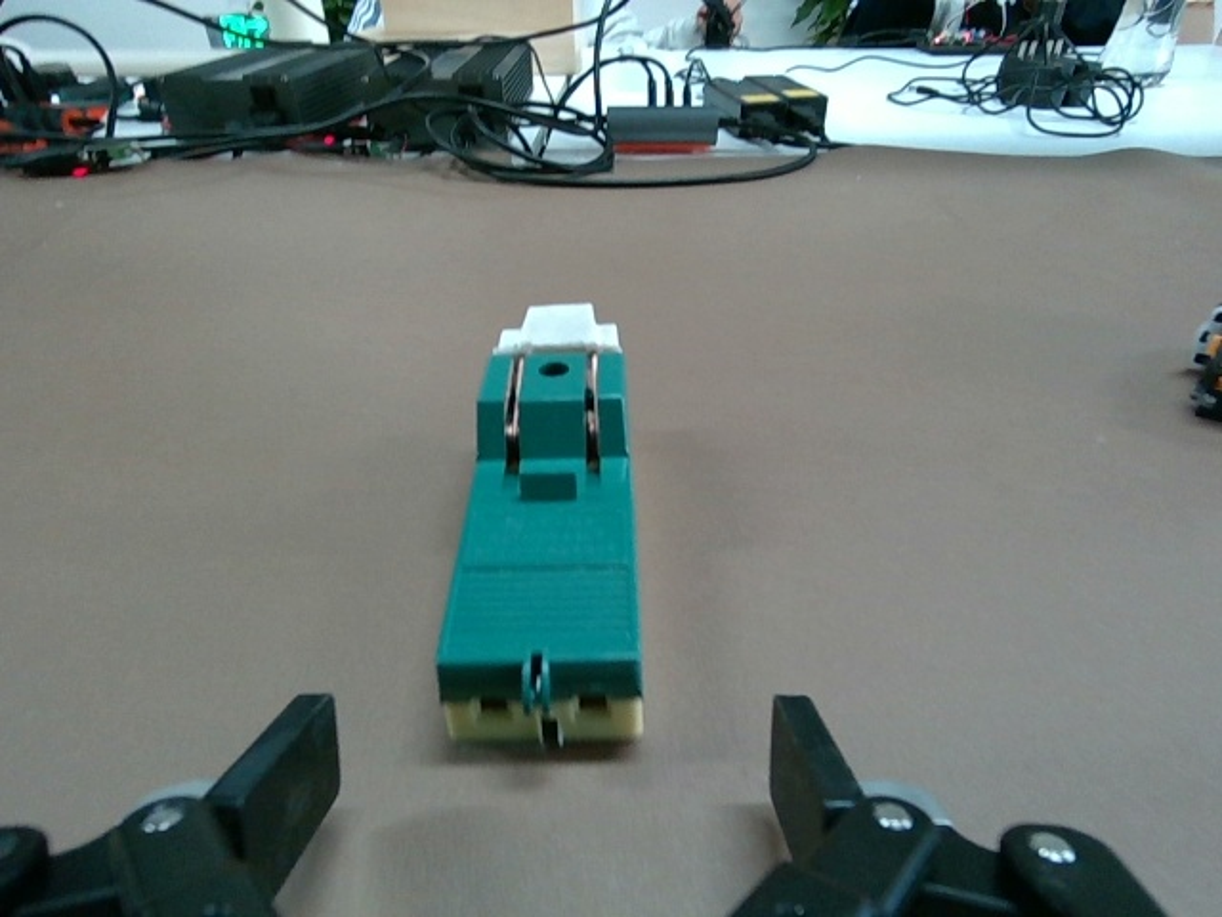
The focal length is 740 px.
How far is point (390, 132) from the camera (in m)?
0.605
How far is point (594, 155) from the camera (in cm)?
58.7
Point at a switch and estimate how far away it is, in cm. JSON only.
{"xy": [545, 566], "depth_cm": 17.4}
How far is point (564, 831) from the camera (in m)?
0.153
